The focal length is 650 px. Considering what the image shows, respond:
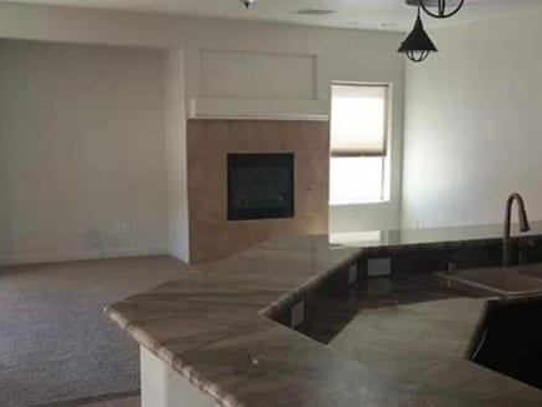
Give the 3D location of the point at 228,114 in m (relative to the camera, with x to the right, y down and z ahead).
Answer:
(-0.46, -0.97, 7.20)

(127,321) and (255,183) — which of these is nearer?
(127,321)

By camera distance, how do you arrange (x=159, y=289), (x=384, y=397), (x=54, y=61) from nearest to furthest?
(x=384, y=397)
(x=159, y=289)
(x=54, y=61)

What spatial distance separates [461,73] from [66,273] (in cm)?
482

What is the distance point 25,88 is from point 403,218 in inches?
186

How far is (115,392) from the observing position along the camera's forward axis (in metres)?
3.90

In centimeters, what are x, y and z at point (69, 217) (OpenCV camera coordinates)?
(-230, 16, 769)

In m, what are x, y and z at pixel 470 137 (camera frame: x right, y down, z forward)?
(2.24, -0.75, 7.22)

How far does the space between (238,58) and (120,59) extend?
138cm

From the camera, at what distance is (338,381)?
1439 millimetres

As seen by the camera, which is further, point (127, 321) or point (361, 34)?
point (361, 34)

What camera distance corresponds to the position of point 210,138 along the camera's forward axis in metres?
7.21

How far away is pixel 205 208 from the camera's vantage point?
729 cm

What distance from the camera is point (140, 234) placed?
8.01 metres

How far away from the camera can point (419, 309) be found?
8.05 feet

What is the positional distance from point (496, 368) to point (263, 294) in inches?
38.0

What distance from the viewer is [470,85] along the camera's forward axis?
7.18 m

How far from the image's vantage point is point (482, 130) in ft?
23.1

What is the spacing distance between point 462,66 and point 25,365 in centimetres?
541

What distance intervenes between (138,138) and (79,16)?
5.29ft

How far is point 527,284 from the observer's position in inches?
116

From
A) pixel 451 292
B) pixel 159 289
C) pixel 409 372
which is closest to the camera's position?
pixel 409 372

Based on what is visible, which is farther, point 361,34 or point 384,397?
point 361,34
